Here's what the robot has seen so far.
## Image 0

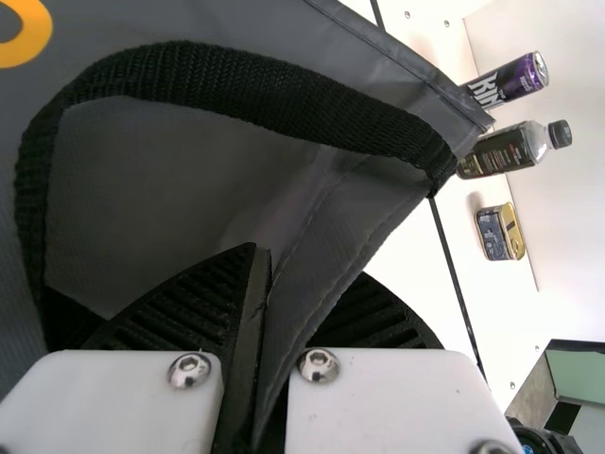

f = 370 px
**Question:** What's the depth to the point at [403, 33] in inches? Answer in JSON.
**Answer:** {"result_in": 23}

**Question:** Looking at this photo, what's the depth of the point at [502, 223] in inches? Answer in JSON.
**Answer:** {"result_in": 25}

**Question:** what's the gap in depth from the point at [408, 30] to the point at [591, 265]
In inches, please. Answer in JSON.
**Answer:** {"result_in": 4}

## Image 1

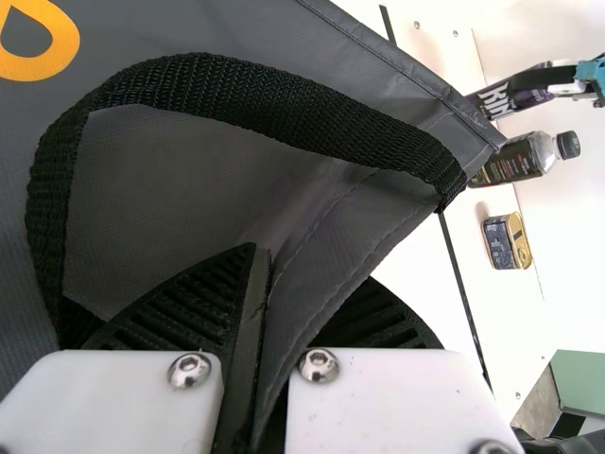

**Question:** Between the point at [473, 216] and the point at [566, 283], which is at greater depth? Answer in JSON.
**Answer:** {"result": "point at [566, 283]"}

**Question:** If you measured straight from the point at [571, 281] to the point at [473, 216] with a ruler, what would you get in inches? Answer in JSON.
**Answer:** {"result_in": 12}

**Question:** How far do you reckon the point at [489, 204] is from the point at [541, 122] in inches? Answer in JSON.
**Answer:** {"result_in": 8}

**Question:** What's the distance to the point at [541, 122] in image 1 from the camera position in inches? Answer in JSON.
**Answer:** {"result_in": 28}

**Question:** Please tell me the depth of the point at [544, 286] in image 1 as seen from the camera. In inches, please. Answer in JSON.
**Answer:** {"result_in": 31}

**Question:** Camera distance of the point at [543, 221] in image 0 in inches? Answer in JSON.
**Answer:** {"result_in": 30}

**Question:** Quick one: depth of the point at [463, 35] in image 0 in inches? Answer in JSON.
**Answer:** {"result_in": 29}

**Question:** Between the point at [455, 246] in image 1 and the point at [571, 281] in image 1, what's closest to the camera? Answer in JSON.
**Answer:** {"result": "point at [455, 246] in image 1"}

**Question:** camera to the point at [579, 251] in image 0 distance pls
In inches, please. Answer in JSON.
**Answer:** {"result_in": 29}

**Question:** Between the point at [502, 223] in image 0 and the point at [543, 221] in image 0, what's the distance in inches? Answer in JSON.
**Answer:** {"result_in": 8}

